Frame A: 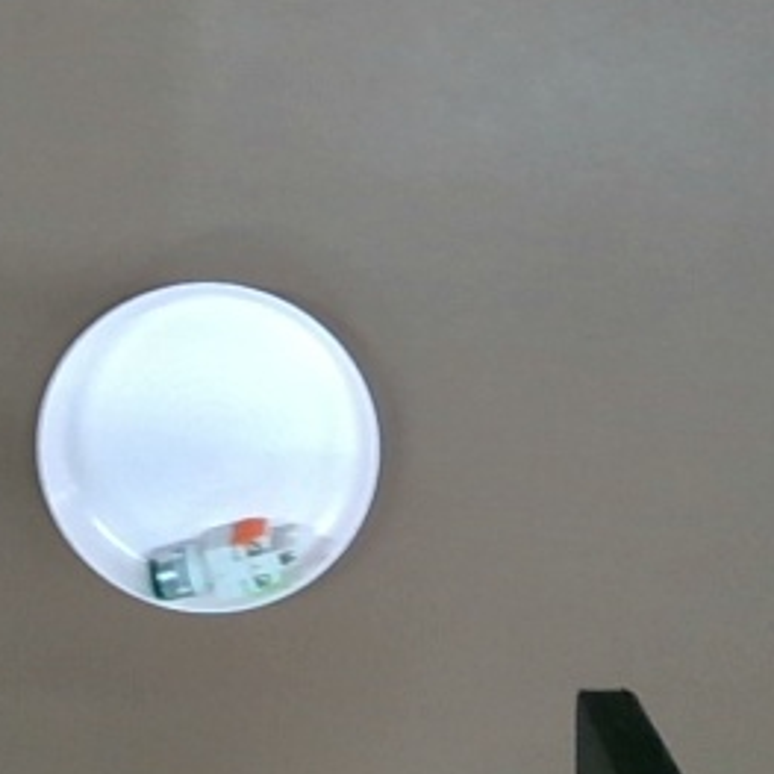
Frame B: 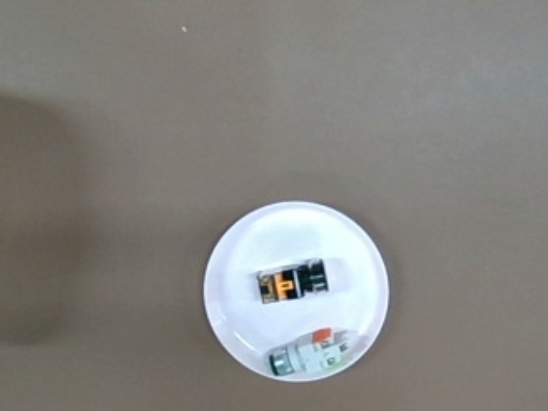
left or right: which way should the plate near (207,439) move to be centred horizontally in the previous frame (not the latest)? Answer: right
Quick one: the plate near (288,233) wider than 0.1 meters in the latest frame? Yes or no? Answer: yes
